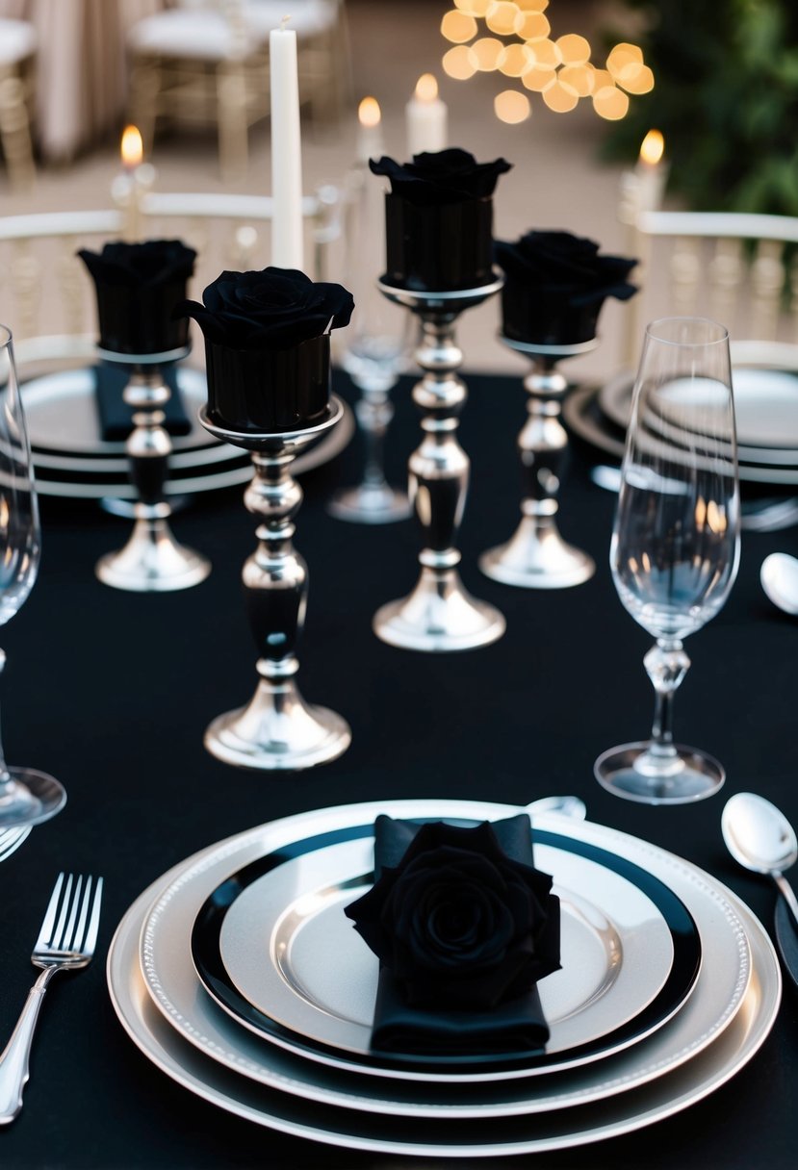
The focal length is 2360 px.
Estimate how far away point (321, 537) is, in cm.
170.8
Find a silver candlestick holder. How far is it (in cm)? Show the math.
Position in the image: (440, 488)
Endpoints: (440, 295), (440, 649)
Size in the image = 649 - 295 = 354 px
Real size ≈ 23.2 cm
Distance = focal length * real size / size in the image = 2360 * 23.2 / 354 = 154.7 cm
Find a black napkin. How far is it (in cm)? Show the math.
Position in the image: (450, 1017)
Endpoints: (447, 827), (461, 1055)
Size in the image = sqrt((461 - 447)^2 + (1055 - 827)^2) = 228 px
Real size ≈ 10.2 cm
Distance = focal length * real size / size in the image = 2360 * 10.2 / 228 = 105.6 cm
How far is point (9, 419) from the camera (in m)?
1.263
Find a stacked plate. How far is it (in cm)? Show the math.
Position in the image: (309, 992)
Endpoints: (108, 979), (777, 1006)
Size in the image = sqrt((777 - 108)^2 + (1006 - 979)^2) = 670 px
Real size ≈ 31.3 cm
Distance = focal length * real size / size in the image = 2360 * 31.3 / 670 = 110.3 cm
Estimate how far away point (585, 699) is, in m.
1.459
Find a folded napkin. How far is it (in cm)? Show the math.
Position in the image: (457, 937)
Endpoints: (450, 825), (467, 1055)
Size in the image = sqrt((467 - 450)^2 + (1055 - 825)^2) = 231 px
Real size ≈ 10.4 cm
Distance = focal length * real size / size in the image = 2360 * 10.4 / 231 = 106.3 cm
